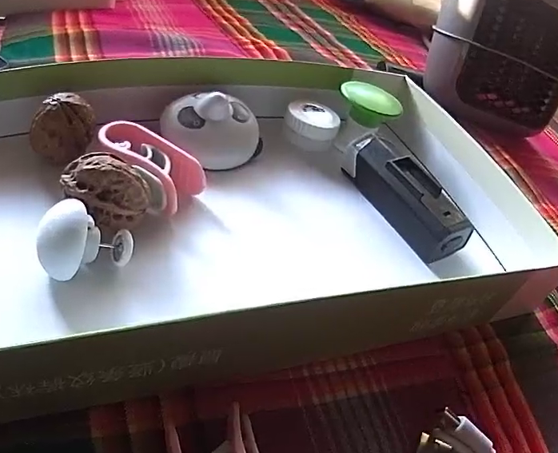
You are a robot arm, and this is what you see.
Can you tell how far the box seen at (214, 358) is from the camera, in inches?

4.9 inches.

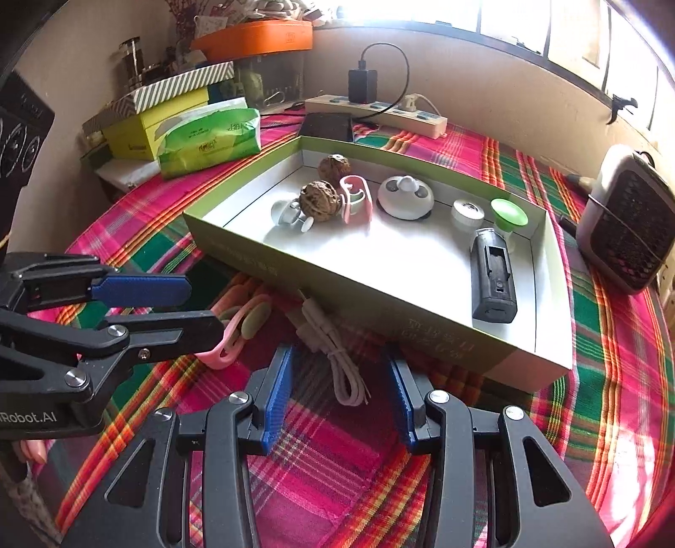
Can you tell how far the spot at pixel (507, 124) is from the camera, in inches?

13.9 inches.

